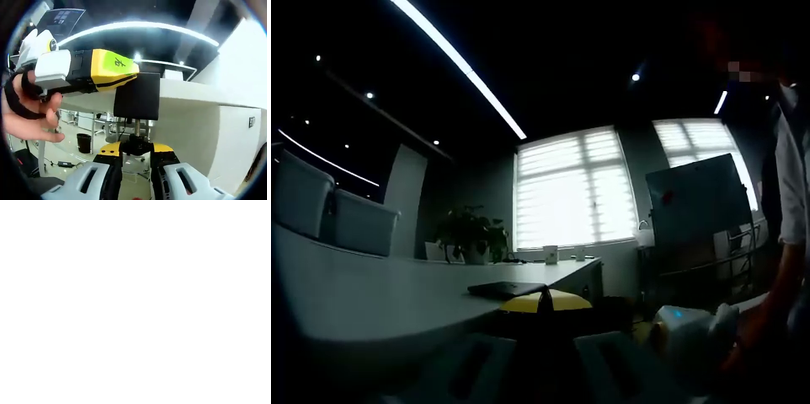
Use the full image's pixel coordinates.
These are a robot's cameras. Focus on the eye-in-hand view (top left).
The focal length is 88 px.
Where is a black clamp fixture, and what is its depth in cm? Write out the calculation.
Position in the image: (137, 96)
Endpoints: (113, 112), (157, 115)
Size in pixels = √((157 − 113)² + (115 − 112)²) = 44 px
True size ≈ 4.8 cm
Depth = focal length × true size / size in pixels = 88 × 4.8 / 44 = 9.6 cm
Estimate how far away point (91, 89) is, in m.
0.082
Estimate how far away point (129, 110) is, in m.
0.092
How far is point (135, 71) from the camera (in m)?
0.083
